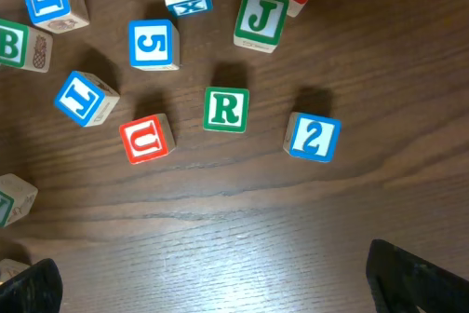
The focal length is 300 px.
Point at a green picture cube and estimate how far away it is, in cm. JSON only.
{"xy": [227, 100], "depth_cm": 20.7}
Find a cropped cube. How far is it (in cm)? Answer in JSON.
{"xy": [87, 100], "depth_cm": 21.7}
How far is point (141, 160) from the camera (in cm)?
22.2
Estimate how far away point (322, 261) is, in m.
0.26
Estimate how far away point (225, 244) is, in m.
0.26
